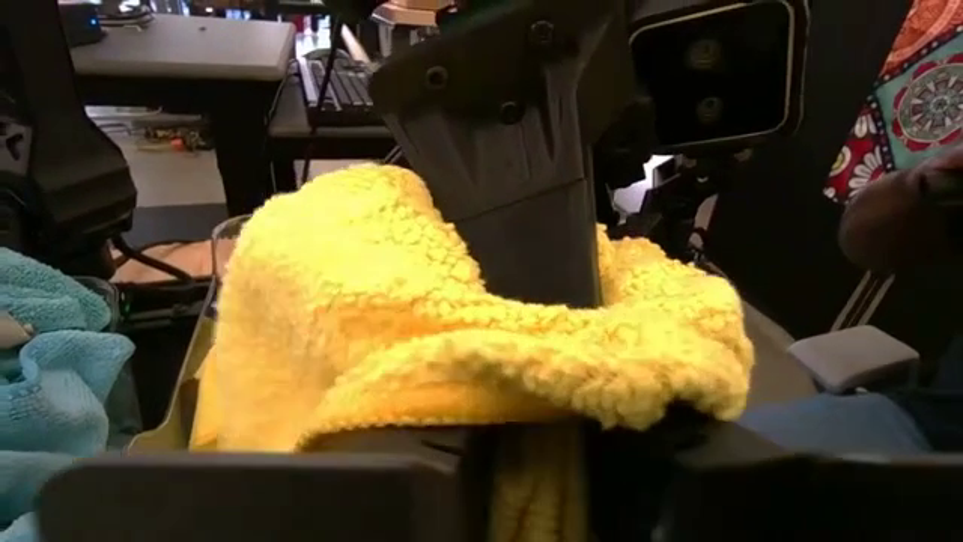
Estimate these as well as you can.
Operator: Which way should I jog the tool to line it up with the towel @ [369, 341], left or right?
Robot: Left, as far as I can tell.
